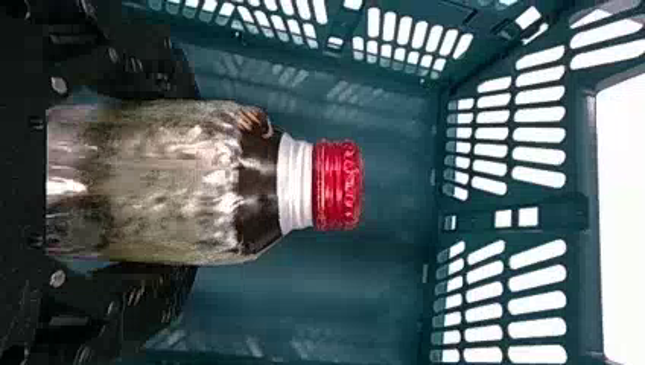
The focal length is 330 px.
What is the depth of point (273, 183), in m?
0.13
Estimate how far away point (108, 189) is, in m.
0.12
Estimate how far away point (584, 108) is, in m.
0.18
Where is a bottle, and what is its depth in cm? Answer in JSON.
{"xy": [168, 183], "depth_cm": 12.3}
